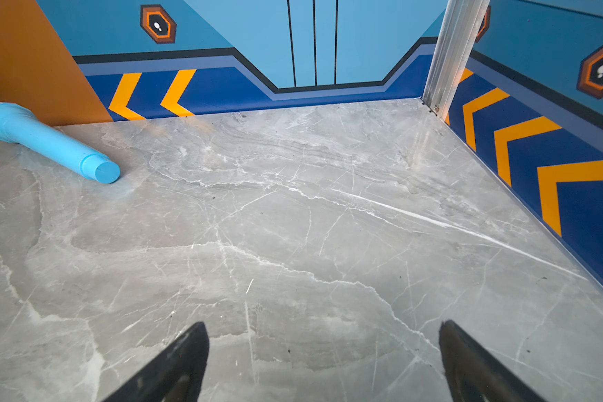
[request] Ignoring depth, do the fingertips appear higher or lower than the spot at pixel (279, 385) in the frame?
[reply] Higher
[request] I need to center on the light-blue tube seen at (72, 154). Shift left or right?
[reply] Left
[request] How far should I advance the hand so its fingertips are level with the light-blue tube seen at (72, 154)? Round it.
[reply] 20 cm
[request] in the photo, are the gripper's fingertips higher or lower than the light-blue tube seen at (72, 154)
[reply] Lower
